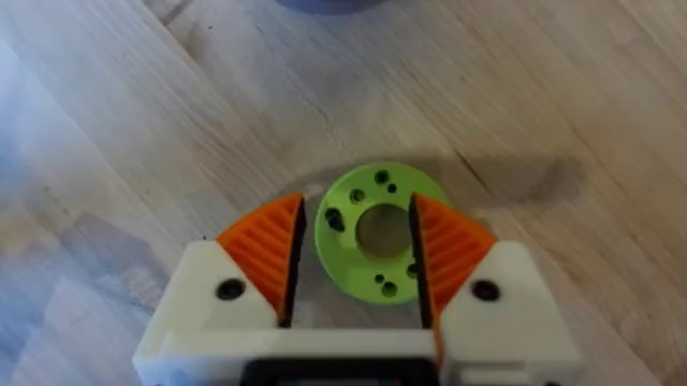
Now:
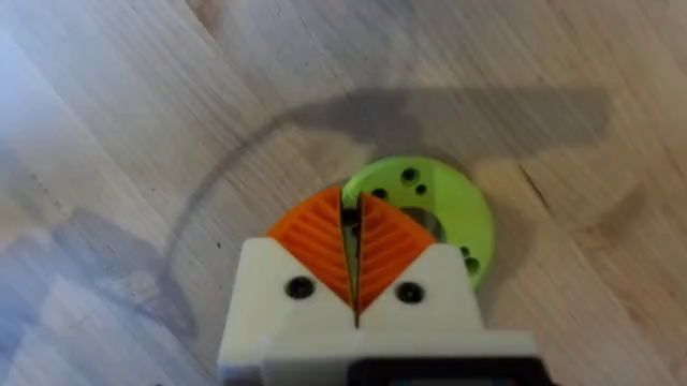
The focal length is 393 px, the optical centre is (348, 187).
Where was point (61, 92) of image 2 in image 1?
[74, 116]
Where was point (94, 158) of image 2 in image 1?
[99, 168]
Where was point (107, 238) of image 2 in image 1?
[108, 238]
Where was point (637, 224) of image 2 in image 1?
[561, 193]
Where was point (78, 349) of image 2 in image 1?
[78, 346]
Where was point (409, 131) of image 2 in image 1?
[360, 128]
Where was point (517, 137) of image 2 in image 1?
[450, 127]
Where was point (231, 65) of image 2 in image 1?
[213, 85]
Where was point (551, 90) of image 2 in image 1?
[472, 87]
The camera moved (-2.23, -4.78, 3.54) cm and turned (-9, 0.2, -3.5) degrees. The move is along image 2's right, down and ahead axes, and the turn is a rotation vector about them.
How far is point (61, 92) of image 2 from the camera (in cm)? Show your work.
Match in image 1: (74, 116)
Lens distortion: small
Corrected for the turn = (74, 116) rotated by (9, -0.2, 3.5) degrees = (66, 32)
Disparity in y = 32 − 92 = -60 px
Pixels from centre = 32 − 187 = -155 px
Depth = (focal length × move down − pixels from centre × move ahead) ÷ disparity = (393 × (-4.78) − (-155) × 3.54) ÷ (-60) = (-1878.54 − (-548.7)) ÷ (-60) = -1329.84 ÷ (-60) = 22.2 cm
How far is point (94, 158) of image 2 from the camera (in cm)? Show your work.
Match in image 1: (99, 168)
Lens distortion: small
Corrected for the turn = (99, 168) rotated by (9, -0.2, 3.5) degrees = (95, 89)
Disparity in y = 89 − 158 = -69 px
Pixels from centre = 89 − 187 = -98 px
Depth = (focal length × move down − pixels from centre × move ahead) ÷ disparity = (393 × (-4.78) − (-98) × 3.54) ÷ (-69) = (-1878.54 − (-346.92)) ÷ (-69) = -1531.62 ÷ (-69) = 22.2 cm
